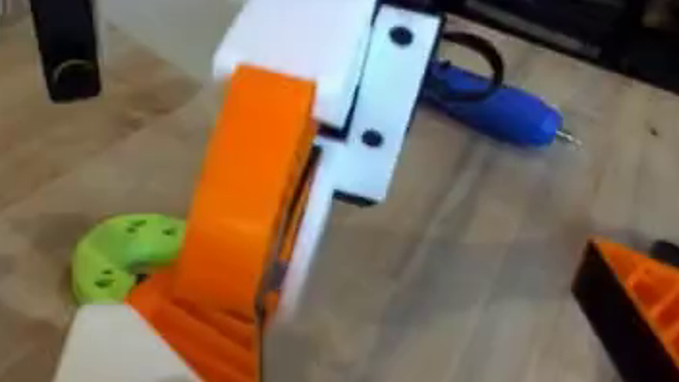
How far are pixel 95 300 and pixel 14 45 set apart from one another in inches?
13.42

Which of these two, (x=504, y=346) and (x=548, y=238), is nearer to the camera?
(x=504, y=346)

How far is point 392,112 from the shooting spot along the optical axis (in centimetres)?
23.3

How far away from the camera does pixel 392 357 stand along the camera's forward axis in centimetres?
40.6

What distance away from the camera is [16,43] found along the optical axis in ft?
1.97

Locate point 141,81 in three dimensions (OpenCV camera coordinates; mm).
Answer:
(-173, -95, 603)

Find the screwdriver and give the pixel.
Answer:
[492,101]

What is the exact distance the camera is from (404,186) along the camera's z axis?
0.57 meters

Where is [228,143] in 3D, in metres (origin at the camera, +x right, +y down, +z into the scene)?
(-0.023, -0.010, 0.144)

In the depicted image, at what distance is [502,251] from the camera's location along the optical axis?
0.53m

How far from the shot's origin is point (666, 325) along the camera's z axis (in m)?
0.15

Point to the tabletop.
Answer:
(475, 317)

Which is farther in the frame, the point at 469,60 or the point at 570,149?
the point at 469,60

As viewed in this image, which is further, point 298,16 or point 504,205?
point 504,205

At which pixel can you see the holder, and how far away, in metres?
(103, 257), 0.379 metres

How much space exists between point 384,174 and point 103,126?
1.134ft

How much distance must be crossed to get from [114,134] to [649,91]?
2.149ft

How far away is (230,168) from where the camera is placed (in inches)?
5.53

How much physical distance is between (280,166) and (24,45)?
1.795ft

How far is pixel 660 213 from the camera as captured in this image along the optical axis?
643 mm
